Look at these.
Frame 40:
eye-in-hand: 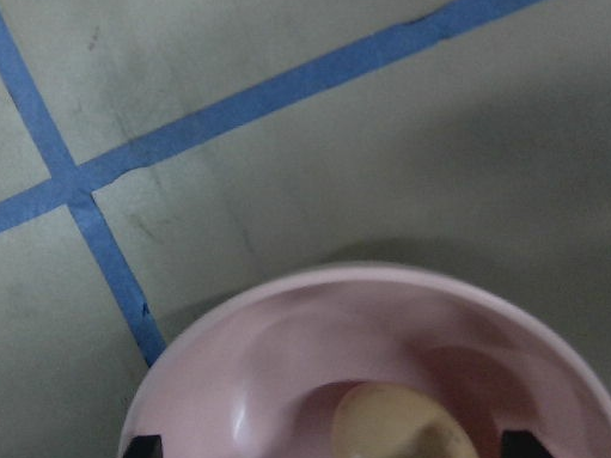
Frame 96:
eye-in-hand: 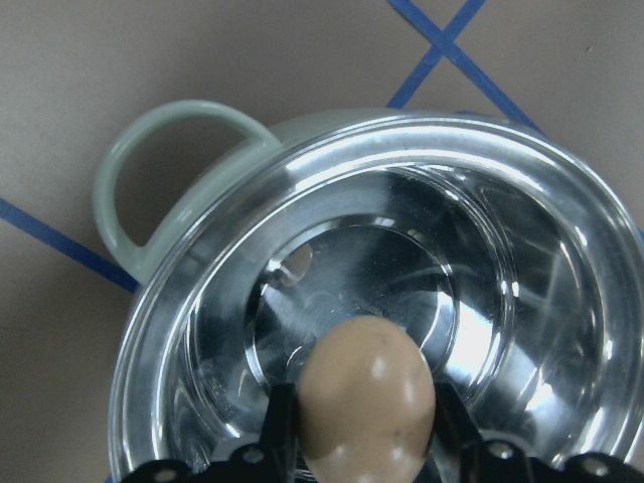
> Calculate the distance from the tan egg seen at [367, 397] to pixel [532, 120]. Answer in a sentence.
The straight-line distance between the tan egg seen at [367, 397] and pixel [532, 120] is 26.7 cm.
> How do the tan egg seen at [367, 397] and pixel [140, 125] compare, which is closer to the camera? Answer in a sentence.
Between pixel [140, 125] and the tan egg seen at [367, 397], the nearer to the camera turns out to be the tan egg seen at [367, 397].
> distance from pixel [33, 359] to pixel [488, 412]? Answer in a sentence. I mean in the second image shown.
Taking depth into account, pixel [33, 359] and pixel [488, 412] are 27.9 cm apart.
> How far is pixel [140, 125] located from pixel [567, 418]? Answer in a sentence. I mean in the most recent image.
A straight line from pixel [140, 125] to pixel [567, 418] would be 26.2 cm long.
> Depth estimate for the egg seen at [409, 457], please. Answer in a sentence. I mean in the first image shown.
Seen from the camera, the egg seen at [409, 457] lies at a depth of 16.5 cm.
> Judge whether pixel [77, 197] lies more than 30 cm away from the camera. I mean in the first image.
No.
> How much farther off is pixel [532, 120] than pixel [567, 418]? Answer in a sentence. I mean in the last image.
The depth offset of pixel [532, 120] relative to pixel [567, 418] is 7.6 cm.
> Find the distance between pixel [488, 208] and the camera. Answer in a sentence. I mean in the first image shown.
The camera depth at pixel [488, 208] is 18.0 cm.
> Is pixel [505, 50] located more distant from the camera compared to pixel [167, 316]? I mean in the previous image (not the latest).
No.
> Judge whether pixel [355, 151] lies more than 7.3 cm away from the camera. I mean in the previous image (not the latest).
Yes.
